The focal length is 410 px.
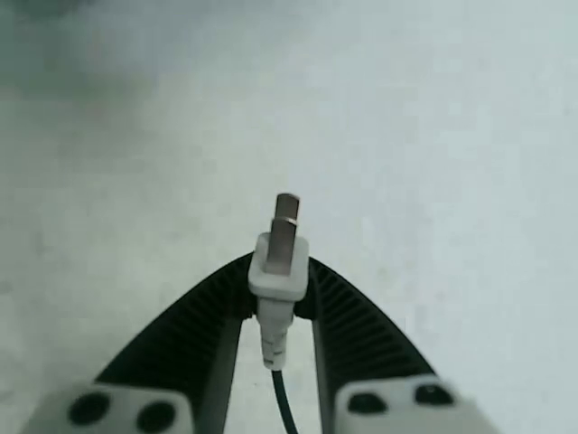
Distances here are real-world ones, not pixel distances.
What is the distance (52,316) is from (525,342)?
0.272 metres

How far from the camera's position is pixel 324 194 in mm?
225

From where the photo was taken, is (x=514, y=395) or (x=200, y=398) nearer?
(x=200, y=398)

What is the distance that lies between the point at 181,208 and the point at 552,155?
0.667 ft

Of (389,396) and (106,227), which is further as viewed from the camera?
(106,227)

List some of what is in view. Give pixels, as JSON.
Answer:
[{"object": "white two-prong plug", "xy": [282, 247]}]

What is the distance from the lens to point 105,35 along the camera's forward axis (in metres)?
0.220

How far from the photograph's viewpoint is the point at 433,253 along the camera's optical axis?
22.6 centimetres

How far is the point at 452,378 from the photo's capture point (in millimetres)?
234

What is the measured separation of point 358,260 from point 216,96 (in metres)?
0.119

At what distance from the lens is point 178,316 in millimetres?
101

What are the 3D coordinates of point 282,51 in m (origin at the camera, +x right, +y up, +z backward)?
(-0.008, 0.088, -0.217)

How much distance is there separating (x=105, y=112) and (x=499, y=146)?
8.45 inches

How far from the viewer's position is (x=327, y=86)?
0.218 metres

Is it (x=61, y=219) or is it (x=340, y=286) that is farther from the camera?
(x=61, y=219)

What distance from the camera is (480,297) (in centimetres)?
22.8

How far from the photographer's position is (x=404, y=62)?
0.215 metres

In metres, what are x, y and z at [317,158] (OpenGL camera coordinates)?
(0.011, 0.032, -0.223)
